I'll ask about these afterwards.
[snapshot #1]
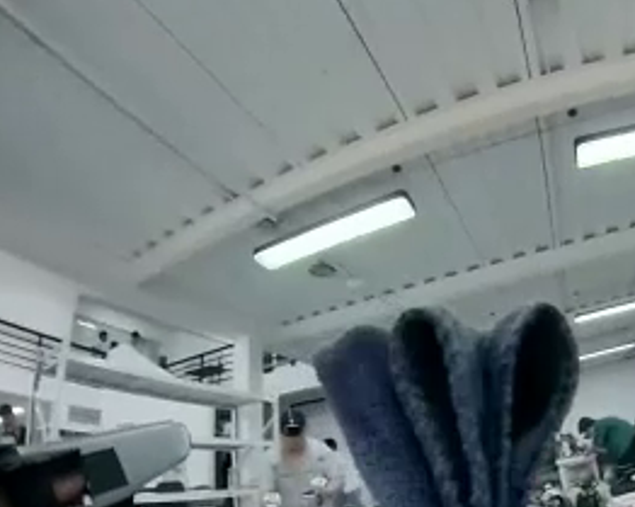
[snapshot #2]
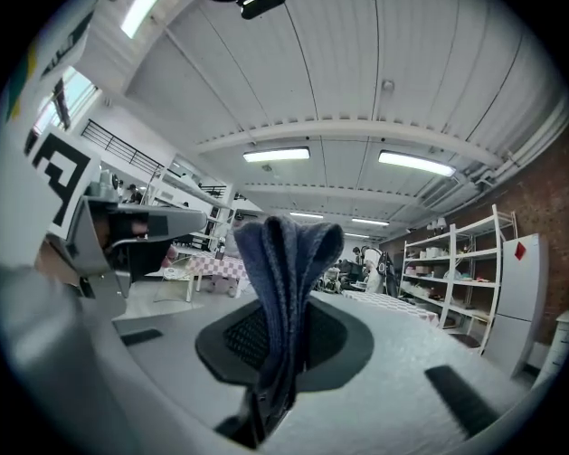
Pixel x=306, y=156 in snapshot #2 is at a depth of 6.3 ft.
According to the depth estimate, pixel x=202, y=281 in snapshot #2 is 8.6 ft from the camera.
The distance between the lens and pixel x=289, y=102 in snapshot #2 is 4.5 ft.
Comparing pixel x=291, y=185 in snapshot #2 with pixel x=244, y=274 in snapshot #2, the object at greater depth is pixel x=291, y=185 in snapshot #2.
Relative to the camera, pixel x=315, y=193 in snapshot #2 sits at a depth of 11.5 ft.
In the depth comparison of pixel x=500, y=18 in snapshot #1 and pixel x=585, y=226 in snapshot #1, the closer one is pixel x=500, y=18 in snapshot #1.
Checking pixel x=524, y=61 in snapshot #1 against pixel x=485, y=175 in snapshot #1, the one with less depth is pixel x=524, y=61 in snapshot #1.
